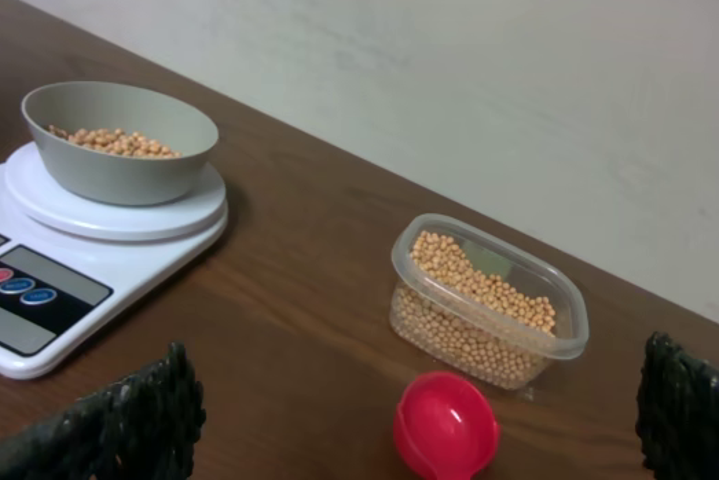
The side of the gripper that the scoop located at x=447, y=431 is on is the right.
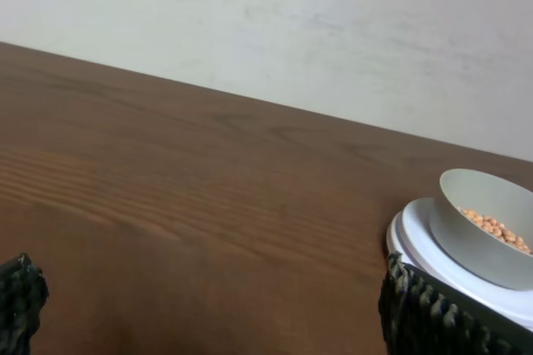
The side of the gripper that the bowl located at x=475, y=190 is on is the right.
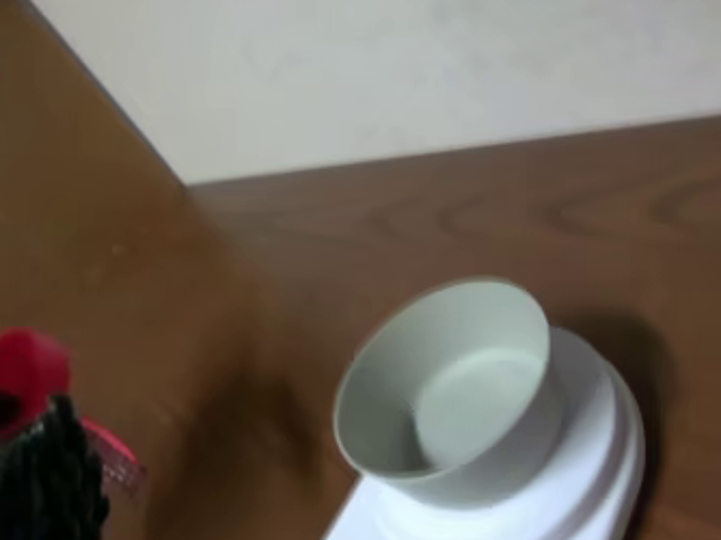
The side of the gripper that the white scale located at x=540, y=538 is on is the right.
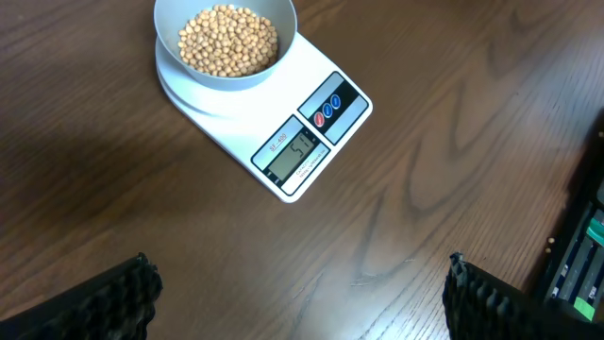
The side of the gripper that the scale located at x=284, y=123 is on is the left.
